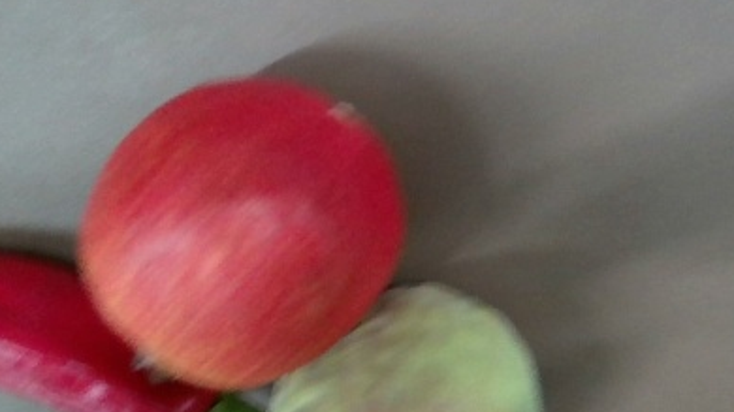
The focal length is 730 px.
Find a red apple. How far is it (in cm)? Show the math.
Pixel: (239, 237)
Endpoints: (139, 347), (348, 107)
Apparent size = √((348 - 139)² + (347 - 107)²) = 318 px
Actual size ≈ 7.4 cm
Depth = focal length × actual size / apparent size = 730 × 7.4 / 318 = 17.0 cm
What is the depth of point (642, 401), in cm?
23.8
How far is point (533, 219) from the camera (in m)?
0.218
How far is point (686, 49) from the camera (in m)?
0.196
